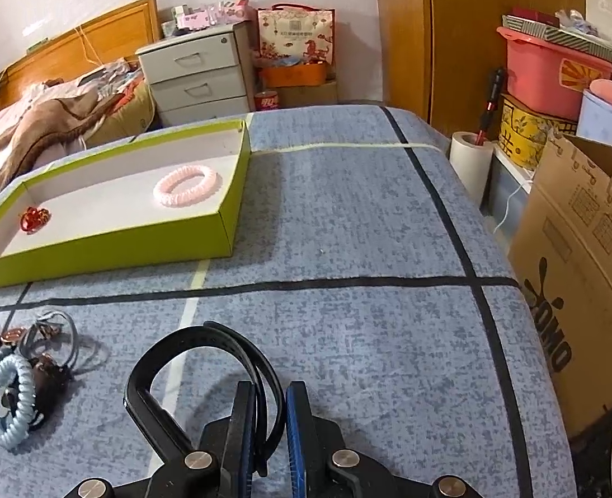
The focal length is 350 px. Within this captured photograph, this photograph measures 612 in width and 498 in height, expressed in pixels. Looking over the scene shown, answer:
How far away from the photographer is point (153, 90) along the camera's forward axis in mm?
1206

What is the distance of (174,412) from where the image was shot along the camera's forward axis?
132 millimetres

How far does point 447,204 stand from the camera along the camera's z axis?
0.753 feet

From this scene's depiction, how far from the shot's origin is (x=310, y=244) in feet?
0.675

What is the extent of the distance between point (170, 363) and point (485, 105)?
3.556 feet

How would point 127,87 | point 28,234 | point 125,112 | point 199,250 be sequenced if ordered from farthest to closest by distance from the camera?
point 127,87, point 125,112, point 28,234, point 199,250

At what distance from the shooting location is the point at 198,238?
0.634 ft

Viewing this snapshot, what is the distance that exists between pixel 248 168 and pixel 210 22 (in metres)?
1.414

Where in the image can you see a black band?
(180, 367)

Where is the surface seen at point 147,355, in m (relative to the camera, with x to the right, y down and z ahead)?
(-0.064, 0.042, 0.125)

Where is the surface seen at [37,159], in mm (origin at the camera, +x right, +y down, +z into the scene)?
(-659, -261, 657)

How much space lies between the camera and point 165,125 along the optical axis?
1.323 metres

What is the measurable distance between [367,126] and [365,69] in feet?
4.959

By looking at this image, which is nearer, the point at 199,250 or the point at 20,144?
the point at 199,250

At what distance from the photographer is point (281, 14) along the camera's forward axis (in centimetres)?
129.5

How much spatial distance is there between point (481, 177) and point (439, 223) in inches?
35.09

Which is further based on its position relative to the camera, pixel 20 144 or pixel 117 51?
pixel 117 51

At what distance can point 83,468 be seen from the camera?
0.107 metres
